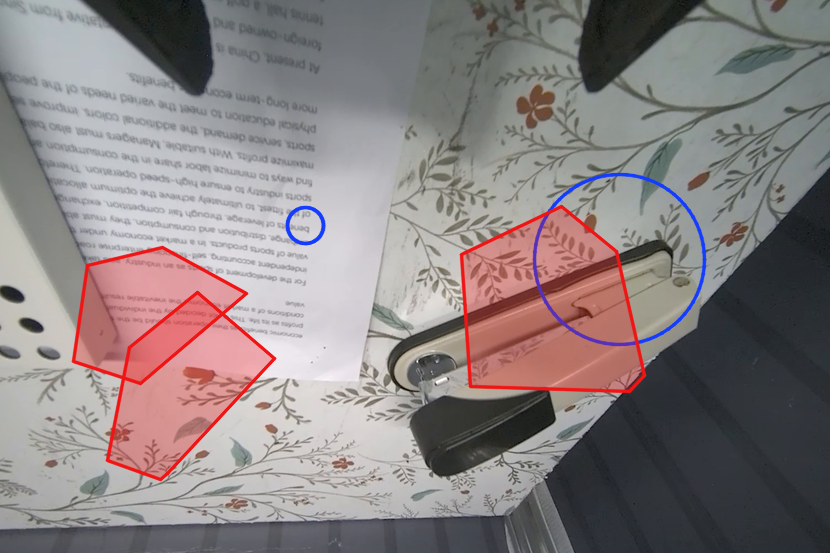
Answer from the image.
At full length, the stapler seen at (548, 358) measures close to 14.0 centimetres.
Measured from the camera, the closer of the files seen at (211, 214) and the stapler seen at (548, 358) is the files.
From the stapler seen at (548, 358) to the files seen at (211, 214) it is 15.9 centimetres.
